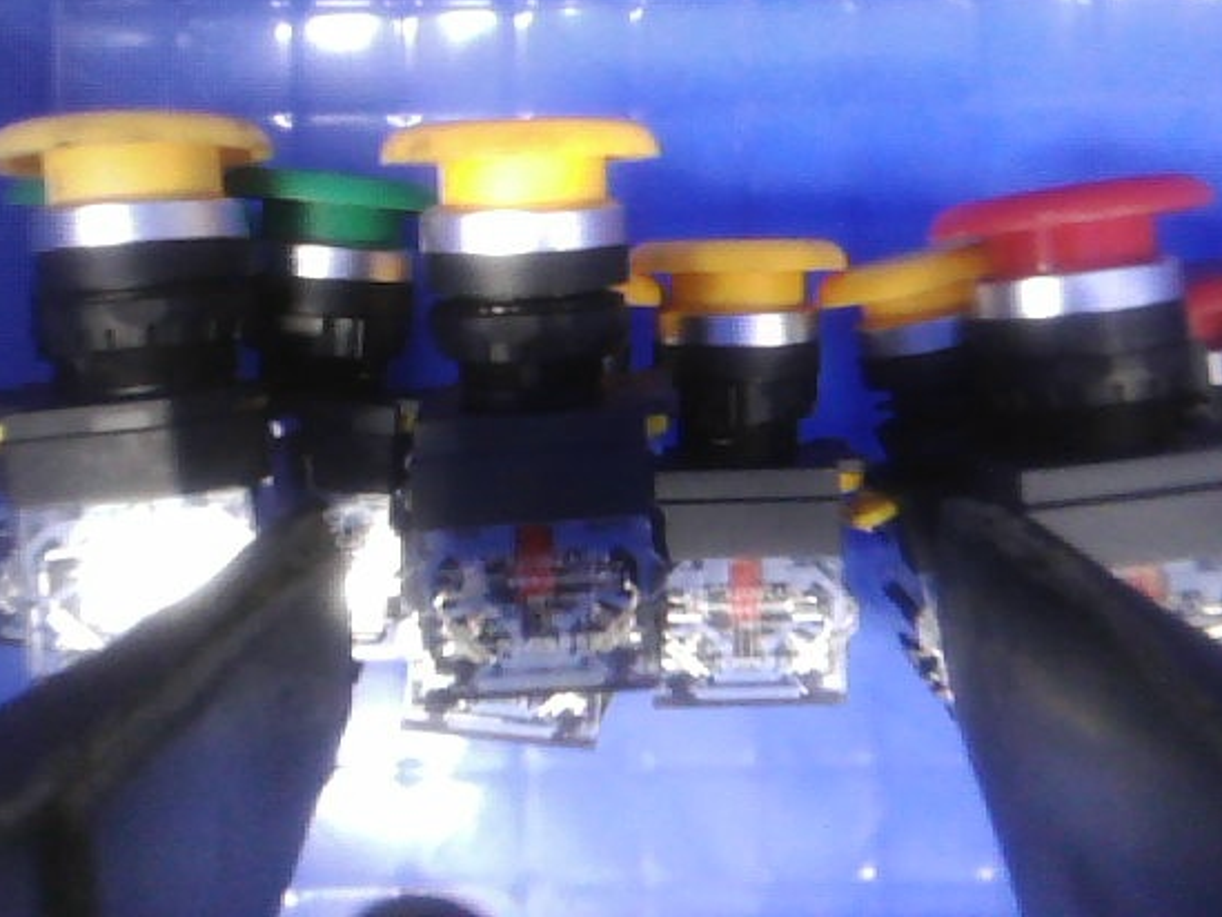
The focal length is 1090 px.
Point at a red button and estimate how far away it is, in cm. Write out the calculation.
Position in the image: (1085, 225)
Edges: (1068, 185), (1080, 271)
Apparent span = √((1080 − 1068)² + (271 − 185)²) = 87 px
Real span ≈ 1.2 cm
Distance from the camera = focal length × real span ÷ apparent span = 1090 × 1.2 ÷ 87 = 15.0 cm
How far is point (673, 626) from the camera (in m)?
0.184
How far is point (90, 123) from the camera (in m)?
0.149
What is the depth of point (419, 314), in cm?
19.8
